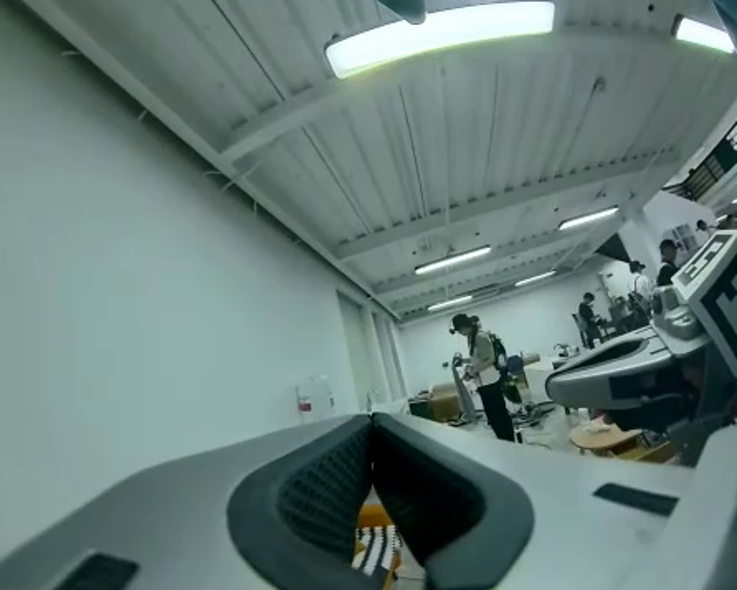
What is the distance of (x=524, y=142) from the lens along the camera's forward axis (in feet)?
6.177

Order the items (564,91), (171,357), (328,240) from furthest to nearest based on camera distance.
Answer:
(328,240) > (564,91) > (171,357)

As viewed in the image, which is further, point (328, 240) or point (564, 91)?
point (328, 240)

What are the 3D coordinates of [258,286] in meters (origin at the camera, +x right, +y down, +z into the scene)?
(-0.832, -0.062, 1.813)

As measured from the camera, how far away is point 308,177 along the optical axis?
2.021 meters

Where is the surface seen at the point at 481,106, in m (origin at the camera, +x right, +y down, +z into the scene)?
(0.860, -1.439, 1.548)

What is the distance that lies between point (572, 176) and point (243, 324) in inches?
143.09

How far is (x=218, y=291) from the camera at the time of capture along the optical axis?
1.430 metres

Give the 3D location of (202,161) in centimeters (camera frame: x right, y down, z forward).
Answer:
(-115.2, -92.7, 143.5)

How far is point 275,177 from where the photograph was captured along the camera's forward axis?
1.946 metres

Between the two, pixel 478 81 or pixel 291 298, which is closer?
pixel 478 81

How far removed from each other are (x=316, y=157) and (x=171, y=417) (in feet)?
6.487

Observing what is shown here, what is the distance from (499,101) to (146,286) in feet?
8.420

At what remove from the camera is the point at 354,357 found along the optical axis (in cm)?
329.7

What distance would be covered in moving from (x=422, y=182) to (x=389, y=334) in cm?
253.1

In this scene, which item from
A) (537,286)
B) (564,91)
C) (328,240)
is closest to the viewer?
(564,91)

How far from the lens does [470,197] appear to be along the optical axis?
8.332ft

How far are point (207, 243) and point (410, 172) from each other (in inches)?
69.83

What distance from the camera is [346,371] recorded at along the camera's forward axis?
9.646ft

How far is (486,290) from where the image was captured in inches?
160.36

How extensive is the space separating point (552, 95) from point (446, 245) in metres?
2.169

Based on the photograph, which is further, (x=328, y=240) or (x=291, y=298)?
(x=328, y=240)

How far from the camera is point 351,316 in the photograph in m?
3.546
